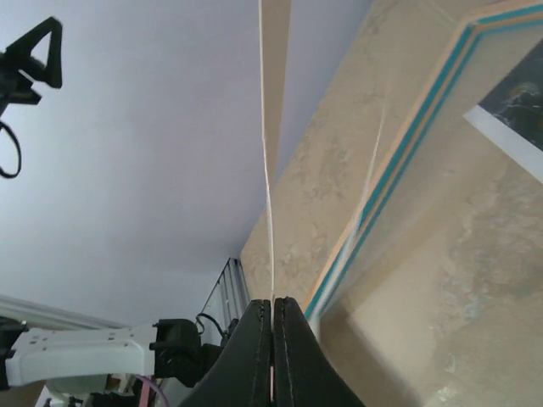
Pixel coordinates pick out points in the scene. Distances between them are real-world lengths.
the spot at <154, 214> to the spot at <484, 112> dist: 0.670 m
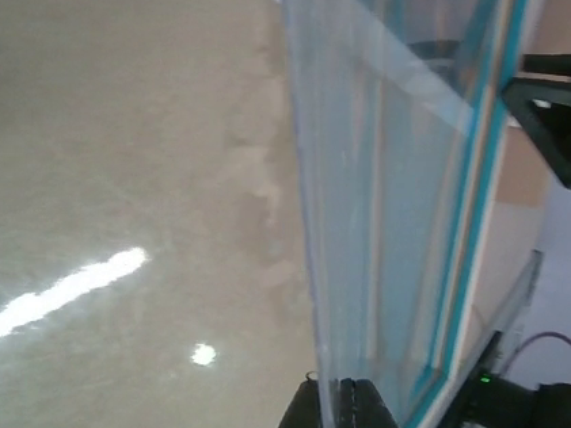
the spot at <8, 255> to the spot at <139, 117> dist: 0.040 m
